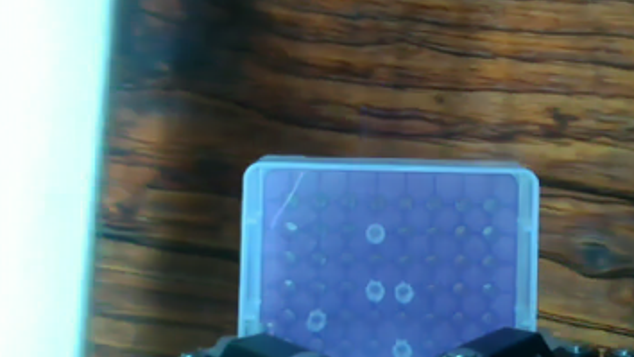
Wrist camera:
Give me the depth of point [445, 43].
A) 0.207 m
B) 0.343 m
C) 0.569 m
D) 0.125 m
C

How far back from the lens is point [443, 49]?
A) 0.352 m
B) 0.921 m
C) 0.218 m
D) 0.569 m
D

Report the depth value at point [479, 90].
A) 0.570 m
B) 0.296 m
A

